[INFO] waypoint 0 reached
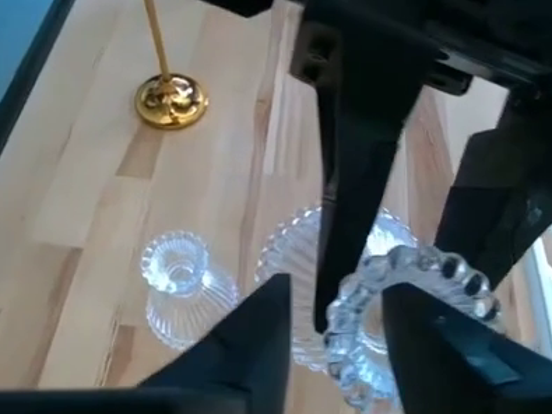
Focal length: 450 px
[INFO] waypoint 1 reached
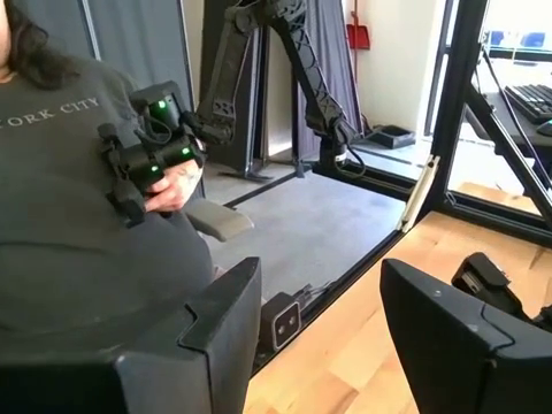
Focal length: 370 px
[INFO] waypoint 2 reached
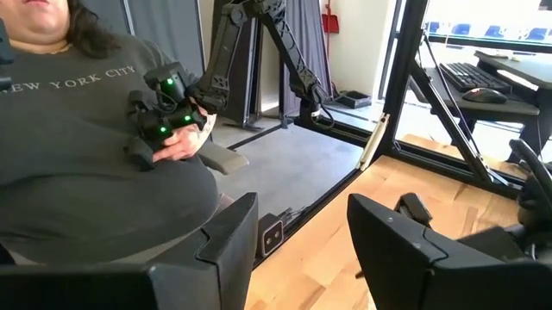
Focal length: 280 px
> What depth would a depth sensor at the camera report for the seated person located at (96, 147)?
Roughly 526 millimeters.
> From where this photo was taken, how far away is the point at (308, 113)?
About 833 millimeters from the camera.
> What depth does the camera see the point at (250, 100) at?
It's 2947 millimeters away.
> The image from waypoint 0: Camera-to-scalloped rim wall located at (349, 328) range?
Around 111 millimeters.
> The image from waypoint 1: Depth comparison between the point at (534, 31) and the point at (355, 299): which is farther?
The point at (534, 31), I'd say.
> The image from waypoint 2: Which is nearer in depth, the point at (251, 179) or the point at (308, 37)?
That would be the point at (251, 179).
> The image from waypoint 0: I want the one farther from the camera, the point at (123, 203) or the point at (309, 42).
The point at (123, 203) lies farther out.
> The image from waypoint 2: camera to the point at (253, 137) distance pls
The point at (253, 137) sits about 2720 millimeters away.
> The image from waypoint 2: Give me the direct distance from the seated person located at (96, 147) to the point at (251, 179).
Roughly 1572 millimeters in a straight line.
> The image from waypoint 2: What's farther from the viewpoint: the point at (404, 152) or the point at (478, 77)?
The point at (478, 77) is the farther one.
